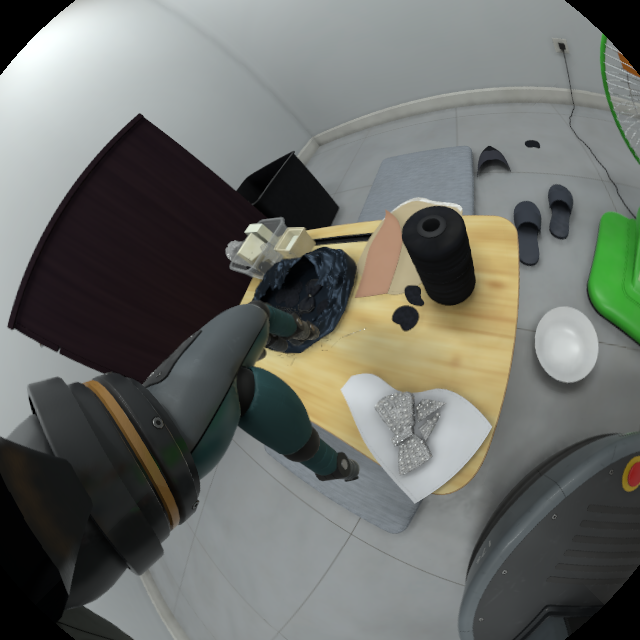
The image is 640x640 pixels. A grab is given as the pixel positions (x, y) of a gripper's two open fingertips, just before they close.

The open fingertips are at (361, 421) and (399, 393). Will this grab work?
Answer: No

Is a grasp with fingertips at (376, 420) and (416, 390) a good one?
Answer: Yes

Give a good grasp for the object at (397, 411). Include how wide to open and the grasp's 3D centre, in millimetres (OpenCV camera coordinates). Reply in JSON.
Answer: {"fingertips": [[387, 438], [455, 408]], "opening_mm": 90, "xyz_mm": [119, 123, 250]}

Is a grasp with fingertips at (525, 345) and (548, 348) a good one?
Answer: Yes

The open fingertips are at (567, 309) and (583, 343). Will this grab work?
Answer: No

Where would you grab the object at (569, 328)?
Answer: [[572, 358], [587, 378]]

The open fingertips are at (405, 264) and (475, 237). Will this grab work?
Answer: Yes

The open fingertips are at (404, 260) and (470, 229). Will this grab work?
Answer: Yes

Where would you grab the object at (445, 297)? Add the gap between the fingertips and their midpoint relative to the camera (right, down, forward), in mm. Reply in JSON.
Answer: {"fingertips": [[401, 256], [474, 233]], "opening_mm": 90, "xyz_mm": [131, -84, 240]}

